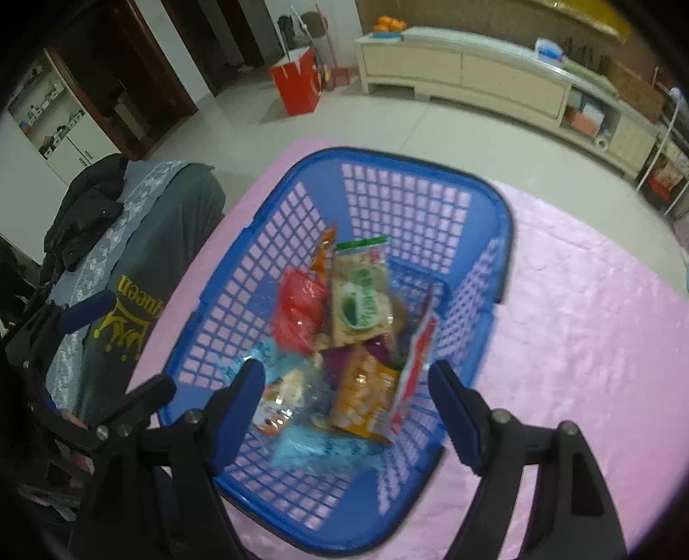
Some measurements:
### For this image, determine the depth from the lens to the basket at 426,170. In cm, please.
16.9cm.

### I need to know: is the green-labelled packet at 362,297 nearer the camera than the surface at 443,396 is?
No.

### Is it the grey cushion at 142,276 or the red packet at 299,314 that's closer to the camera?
The red packet.

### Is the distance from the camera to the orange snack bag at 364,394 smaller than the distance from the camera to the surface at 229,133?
Yes.

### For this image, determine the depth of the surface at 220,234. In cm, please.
36.0cm.

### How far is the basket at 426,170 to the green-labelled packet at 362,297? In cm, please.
12.2cm.

